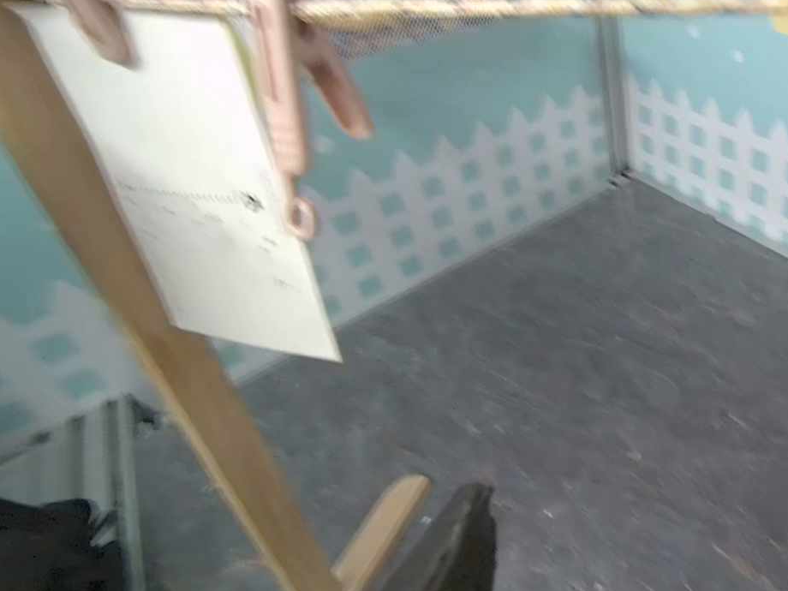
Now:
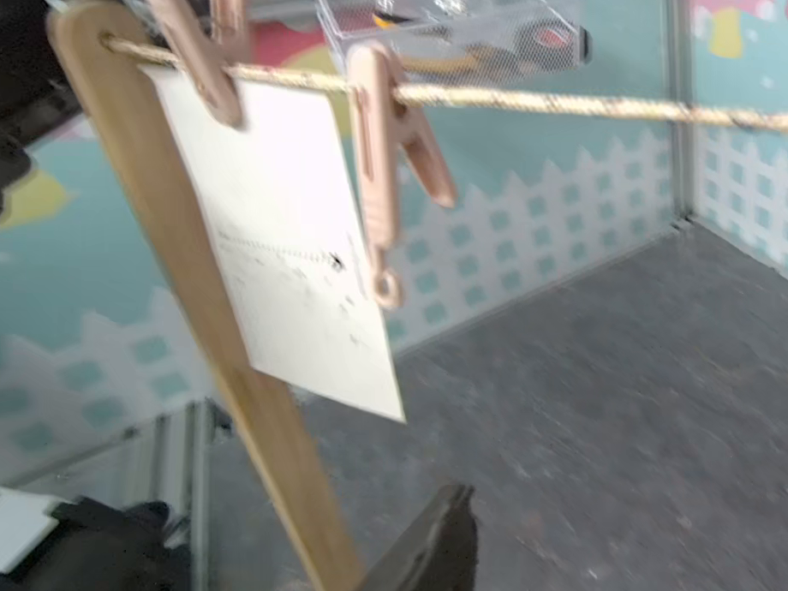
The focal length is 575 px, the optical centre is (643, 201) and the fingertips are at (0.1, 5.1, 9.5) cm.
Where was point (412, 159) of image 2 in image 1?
[320, 84]
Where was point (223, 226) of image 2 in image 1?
[124, 176]
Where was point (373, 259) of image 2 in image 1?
[287, 188]
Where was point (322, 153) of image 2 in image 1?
[223, 85]
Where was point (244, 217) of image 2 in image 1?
[147, 164]
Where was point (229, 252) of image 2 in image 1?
[134, 204]
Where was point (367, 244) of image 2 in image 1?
[279, 175]
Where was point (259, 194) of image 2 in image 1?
[160, 137]
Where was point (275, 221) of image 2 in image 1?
[181, 164]
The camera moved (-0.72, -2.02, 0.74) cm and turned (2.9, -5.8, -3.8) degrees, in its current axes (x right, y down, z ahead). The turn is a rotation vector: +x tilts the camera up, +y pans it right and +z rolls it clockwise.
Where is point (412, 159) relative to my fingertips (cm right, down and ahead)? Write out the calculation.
In image 1: (320, 84)
Lens distortion: small, but non-square pixels can throw off triangulation
Estimated depth ~ 21.0 cm
Right of the camera = (x - centre x) * depth / focal length = (412 - 643) * 21.0 / 575 = -8.4 cm
Down from the camera = (y - centre y) * depth / focal length = (159 - 201) * 21.0 / 575 = -1.5 cm
From the fingertips = (right, down, depth) - fingertips = (-8.4, -1.5, 21.0) - (0.1, 5.1, 9.5) = (-8.5, -6.6, 11.5) cm
Would closing now pinch that exact spot? no
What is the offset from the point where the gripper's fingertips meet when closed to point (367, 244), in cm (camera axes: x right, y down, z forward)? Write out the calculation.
In image 1: (279, 175)
Lens distortion: small, but non-square pixels can throw off triangulation
Estimated depth ~ 22.3 cm
Right of the camera ~ -10.7 cm
Down from the camera ~ 1.5 cm
From the fingertips = (right, down, depth) - fingertips = (-10.7, 1.5, 22.3) - (0.1, 5.1, 9.5) = (-10.8, -3.6, 12.8) cm
Would closing now pinch that exact spot? no
